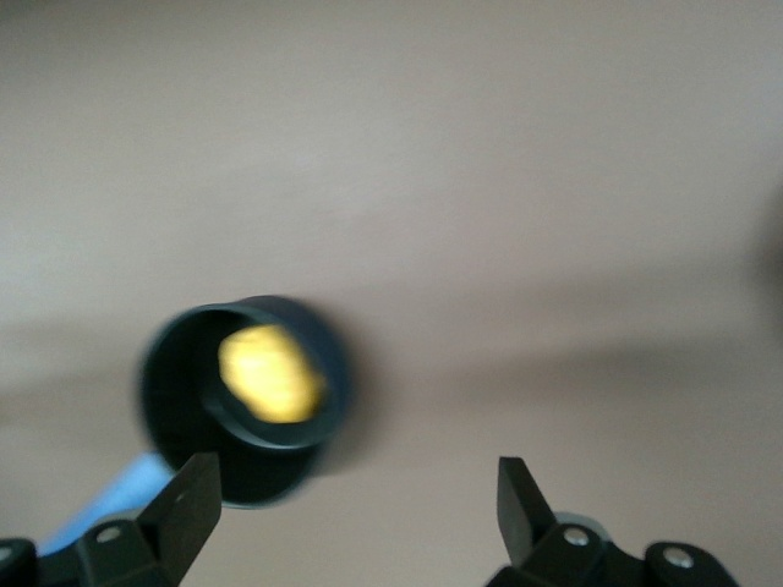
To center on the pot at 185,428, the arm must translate left.
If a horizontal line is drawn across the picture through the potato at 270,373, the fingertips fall below it.
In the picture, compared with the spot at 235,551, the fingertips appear higher.
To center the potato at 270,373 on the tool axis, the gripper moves 9.4cm to the left and 3.6cm down.
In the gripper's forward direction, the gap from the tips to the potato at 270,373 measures 24.4cm.
